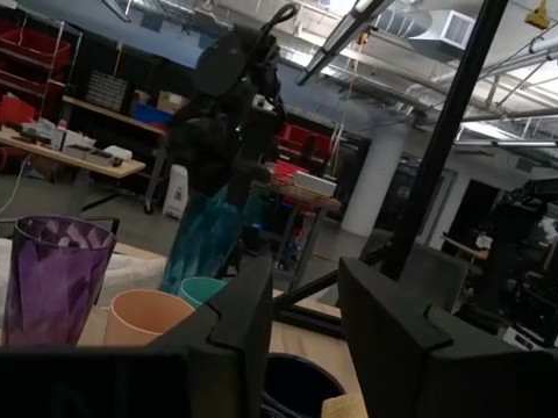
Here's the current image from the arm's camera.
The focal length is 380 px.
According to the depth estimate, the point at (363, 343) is 0.08m from the camera.
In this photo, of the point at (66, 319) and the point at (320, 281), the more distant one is the point at (320, 281).
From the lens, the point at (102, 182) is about 4.88m away.
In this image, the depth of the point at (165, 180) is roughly 4.97m.
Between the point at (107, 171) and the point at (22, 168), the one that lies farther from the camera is the point at (22, 168).
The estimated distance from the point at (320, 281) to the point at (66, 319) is 0.55m.
